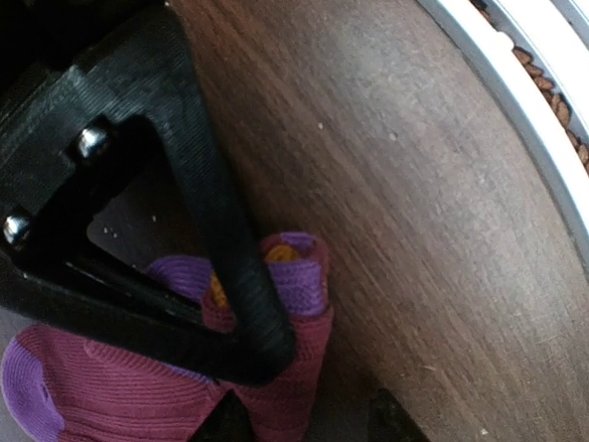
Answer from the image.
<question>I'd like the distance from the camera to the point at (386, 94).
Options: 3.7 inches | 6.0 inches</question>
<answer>3.7 inches</answer>
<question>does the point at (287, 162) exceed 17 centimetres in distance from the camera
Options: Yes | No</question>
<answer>No</answer>
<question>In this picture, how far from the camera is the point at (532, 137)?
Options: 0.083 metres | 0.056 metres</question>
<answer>0.083 metres</answer>
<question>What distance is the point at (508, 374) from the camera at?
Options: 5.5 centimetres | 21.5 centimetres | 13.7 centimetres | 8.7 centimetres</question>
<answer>8.7 centimetres</answer>
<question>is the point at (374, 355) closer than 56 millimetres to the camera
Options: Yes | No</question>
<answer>No</answer>
